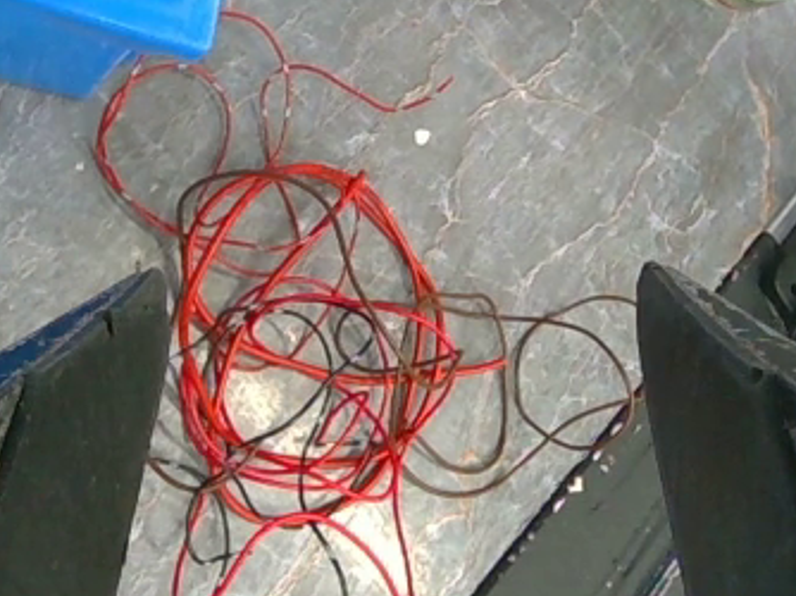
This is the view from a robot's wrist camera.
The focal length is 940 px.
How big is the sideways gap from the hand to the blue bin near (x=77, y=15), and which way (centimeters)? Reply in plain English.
I'd say 7.5 cm to the left.
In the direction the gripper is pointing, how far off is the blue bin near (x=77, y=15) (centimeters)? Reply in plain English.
The blue bin near (x=77, y=15) is 8.7 cm ahead.
